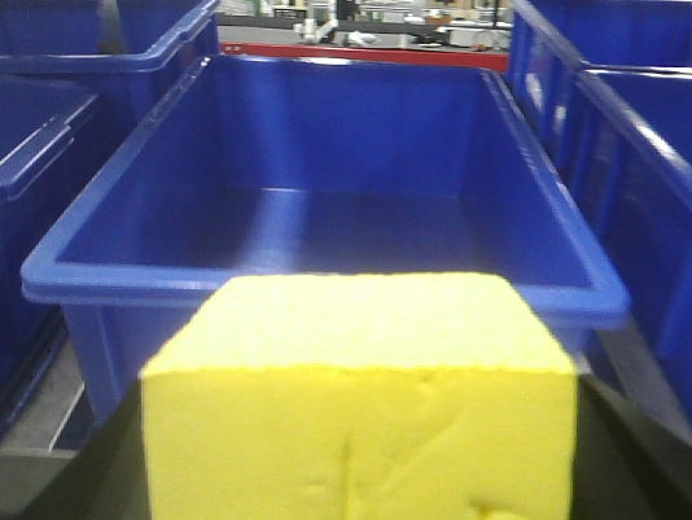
**Is the gap between the camera and the point at (x=332, y=162) smaller than 50 centimeters? Yes or no?**
No

**Range to the long blue bin at (x=337, y=202)?**
82 centimeters

**What's the camera's distance to the yellow foam block at (x=360, y=436)?**
8 centimeters

**Where along the depth axis is the point at (x=174, y=109), counting from the camera?**
64 centimeters

**Is the point at (x=603, y=419) further away from the camera than the point at (x=110, y=131)? Yes or no?**
No

